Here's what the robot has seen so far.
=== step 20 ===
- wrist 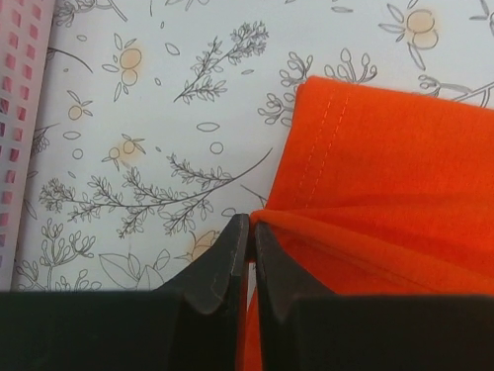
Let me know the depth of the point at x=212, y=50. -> Around 185 mm
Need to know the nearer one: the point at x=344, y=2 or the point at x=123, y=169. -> The point at x=344, y=2
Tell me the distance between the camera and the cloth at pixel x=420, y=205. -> Around 150 mm
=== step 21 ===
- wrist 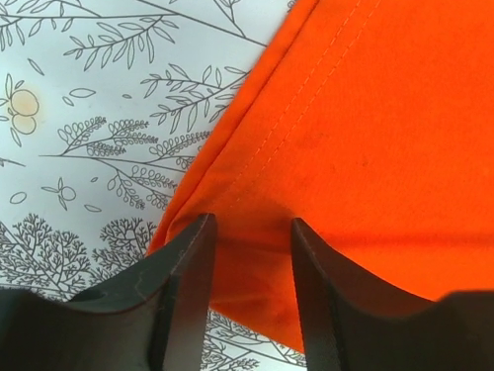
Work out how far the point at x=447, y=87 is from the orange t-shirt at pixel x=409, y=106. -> Around 15 mm
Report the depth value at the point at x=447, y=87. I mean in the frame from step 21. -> Around 137 mm
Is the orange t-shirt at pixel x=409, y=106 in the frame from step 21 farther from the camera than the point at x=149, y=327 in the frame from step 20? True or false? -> True
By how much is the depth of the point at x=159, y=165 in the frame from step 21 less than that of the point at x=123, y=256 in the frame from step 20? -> 44 mm
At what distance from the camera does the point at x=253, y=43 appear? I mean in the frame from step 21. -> Around 135 mm
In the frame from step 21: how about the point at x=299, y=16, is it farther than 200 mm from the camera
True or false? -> False
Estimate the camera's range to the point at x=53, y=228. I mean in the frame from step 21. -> Around 156 mm
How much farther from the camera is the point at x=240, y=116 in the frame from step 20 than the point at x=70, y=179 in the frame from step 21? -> 28 mm
